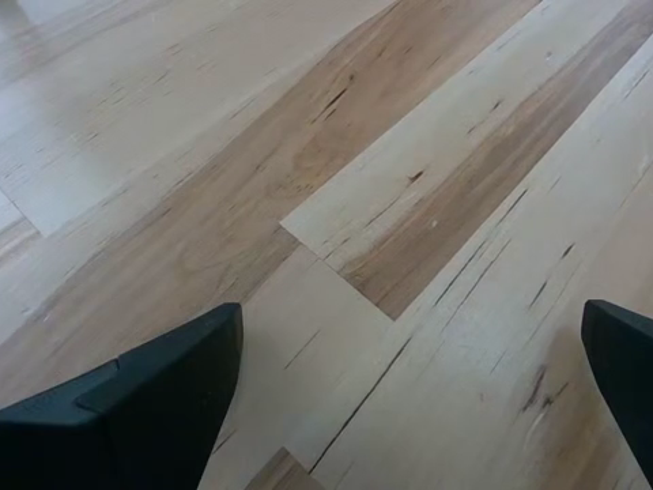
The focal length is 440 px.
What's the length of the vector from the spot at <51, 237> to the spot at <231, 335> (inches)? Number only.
2.8
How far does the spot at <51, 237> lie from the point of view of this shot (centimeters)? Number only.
13.4
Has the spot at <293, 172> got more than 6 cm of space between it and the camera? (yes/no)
Yes.
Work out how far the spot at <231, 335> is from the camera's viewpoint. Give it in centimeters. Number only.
10.1
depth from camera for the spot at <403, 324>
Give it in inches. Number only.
4.6
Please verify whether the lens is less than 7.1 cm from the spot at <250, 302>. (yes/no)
No.
